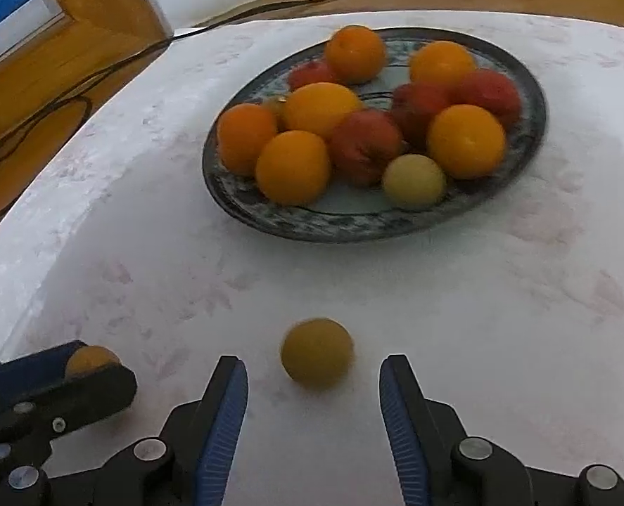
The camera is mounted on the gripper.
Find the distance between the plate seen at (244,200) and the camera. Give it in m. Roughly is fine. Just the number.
0.20
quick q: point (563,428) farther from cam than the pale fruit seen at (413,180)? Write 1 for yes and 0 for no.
0
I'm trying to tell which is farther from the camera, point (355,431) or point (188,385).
point (188,385)
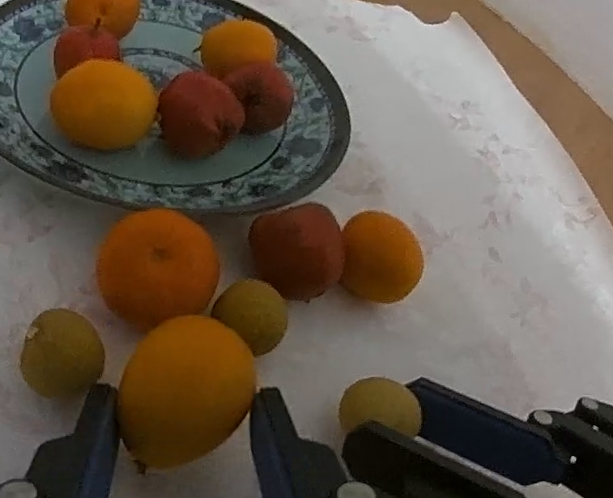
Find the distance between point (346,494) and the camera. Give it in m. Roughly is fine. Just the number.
0.08
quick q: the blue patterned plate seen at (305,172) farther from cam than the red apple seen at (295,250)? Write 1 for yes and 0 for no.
1
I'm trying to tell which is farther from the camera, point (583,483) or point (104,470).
point (583,483)
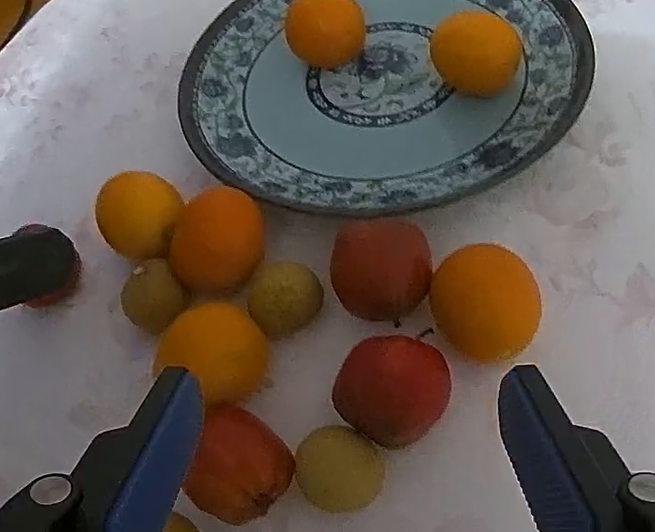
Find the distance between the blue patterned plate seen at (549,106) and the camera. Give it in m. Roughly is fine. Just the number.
0.20
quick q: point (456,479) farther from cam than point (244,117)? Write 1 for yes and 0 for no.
0
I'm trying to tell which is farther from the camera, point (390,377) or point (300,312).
point (300,312)
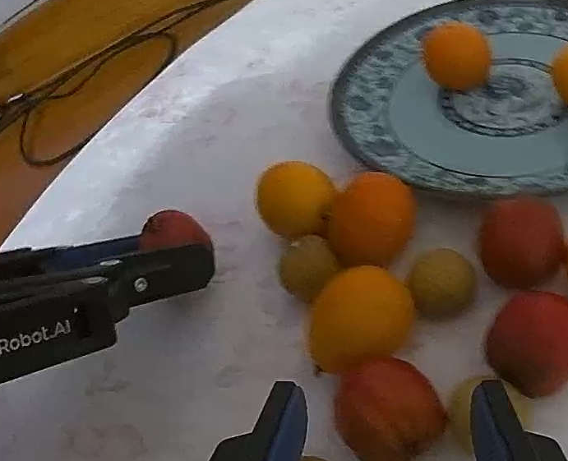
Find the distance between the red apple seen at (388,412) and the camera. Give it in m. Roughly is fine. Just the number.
0.13
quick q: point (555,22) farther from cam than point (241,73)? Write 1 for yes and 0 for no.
0
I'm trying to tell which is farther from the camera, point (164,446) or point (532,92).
point (532,92)
